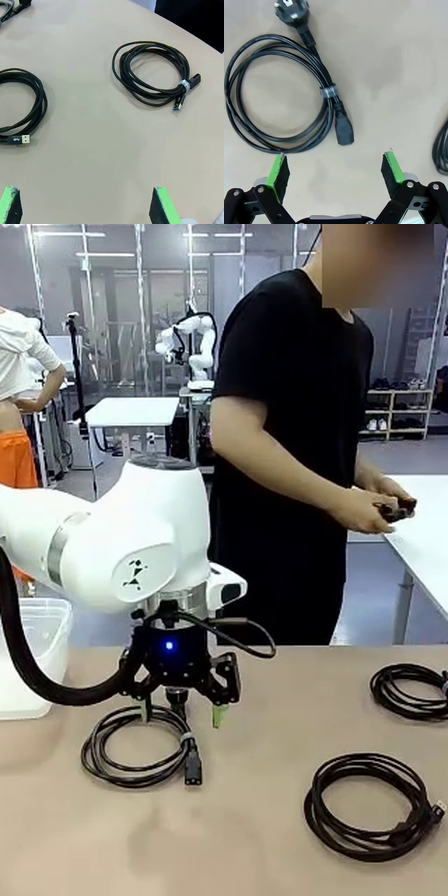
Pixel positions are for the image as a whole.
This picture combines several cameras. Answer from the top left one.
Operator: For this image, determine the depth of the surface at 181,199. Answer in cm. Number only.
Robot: 31.0
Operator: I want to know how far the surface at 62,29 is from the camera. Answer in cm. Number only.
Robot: 49.5
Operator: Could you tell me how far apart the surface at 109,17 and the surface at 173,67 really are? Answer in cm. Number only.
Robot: 19.5
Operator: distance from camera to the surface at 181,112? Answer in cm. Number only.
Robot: 38.4
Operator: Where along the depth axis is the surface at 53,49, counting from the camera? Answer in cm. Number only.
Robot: 46.0
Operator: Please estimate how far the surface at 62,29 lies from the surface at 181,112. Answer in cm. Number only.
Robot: 31.0
